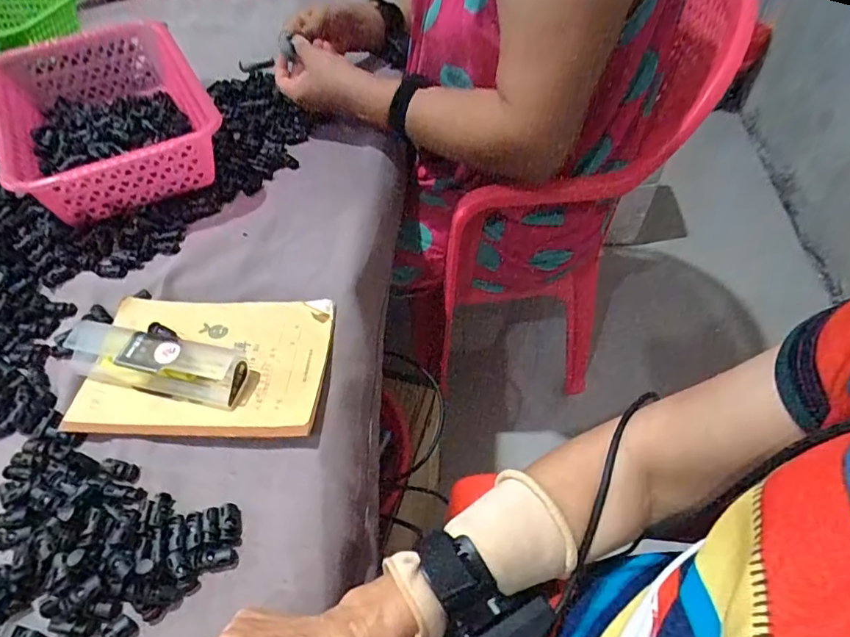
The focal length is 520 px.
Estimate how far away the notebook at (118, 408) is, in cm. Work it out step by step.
Edge pixels: (89, 364), (327, 365)
Real size ≈ 20.7 cm
Apparent size = √((327 − 89)² + (365 − 364)²) = 238 px
Distance from the camera = focal length × real size ÷ apparent size = 520 × 20.7 ÷ 238 = 45.2 cm
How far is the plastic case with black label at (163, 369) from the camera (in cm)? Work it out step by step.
Edge pixels: (58, 337), (244, 383)
Real size ≈ 16.1 cm
Apparent size = √((244 − 58)² + (383 − 337)²) = 192 px
Distance from the camera = focal length × real size ÷ apparent size = 520 × 16.1 ÷ 192 = 43.6 cm
